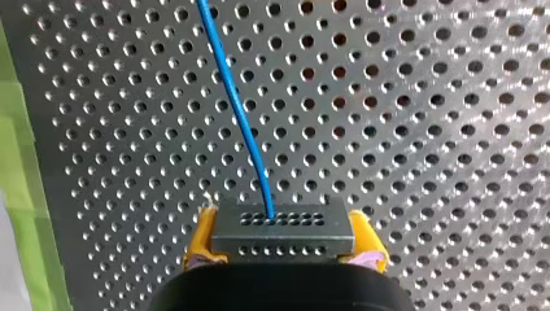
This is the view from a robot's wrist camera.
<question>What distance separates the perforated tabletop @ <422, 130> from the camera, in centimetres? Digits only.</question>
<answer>25</answer>
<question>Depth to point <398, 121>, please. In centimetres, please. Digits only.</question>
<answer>25</answer>
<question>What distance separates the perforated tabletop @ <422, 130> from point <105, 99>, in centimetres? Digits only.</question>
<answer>22</answer>
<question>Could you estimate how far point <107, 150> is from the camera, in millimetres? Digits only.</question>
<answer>298</answer>
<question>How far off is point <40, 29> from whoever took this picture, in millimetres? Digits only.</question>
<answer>272</answer>
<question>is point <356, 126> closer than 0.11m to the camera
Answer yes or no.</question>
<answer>no</answer>
